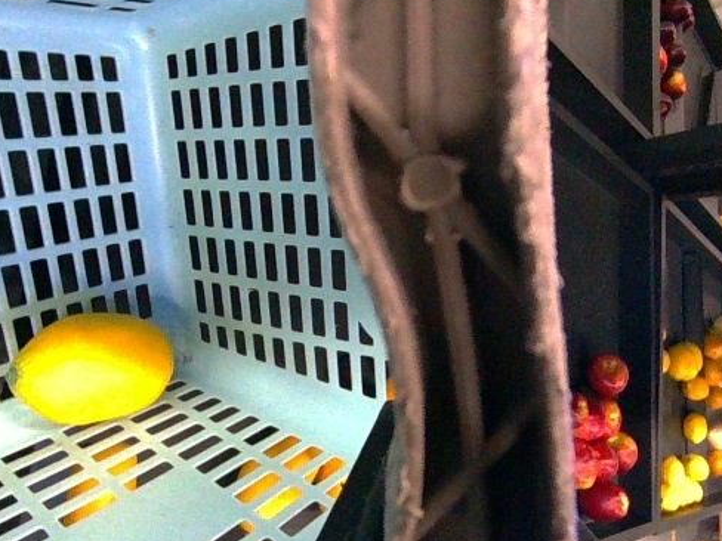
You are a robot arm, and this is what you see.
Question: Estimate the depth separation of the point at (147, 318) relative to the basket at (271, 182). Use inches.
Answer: 2.3

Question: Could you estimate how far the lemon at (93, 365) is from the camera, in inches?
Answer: 11.1

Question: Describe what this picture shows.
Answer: A yellow lemon-like fruit sits in a light blue plastic basket with slotted sides, while a blurry grey ribbed part fills the middle and dark shelves of red and yellow fruit appear on the right.

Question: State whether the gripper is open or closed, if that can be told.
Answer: Can't tell from this view

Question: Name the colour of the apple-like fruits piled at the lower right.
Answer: The fruits are red.

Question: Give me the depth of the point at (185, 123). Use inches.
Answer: 12.5

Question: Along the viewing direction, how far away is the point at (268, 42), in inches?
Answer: 10.4

